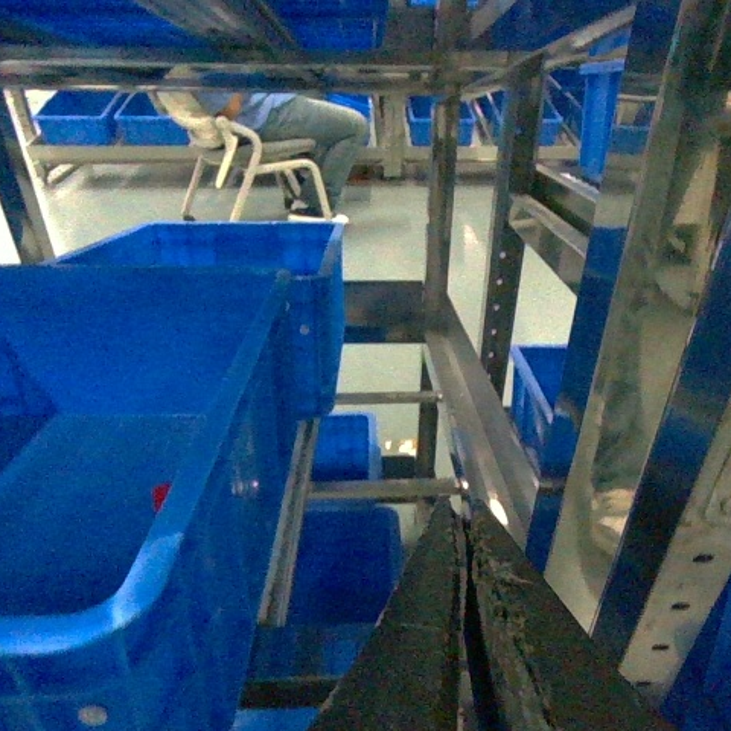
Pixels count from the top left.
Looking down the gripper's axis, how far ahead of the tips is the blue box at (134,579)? roughly 7.9 centimeters
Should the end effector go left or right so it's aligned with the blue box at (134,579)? left
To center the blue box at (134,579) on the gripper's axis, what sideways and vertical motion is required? left by 10.7 centimeters, down by 10.4 centimeters
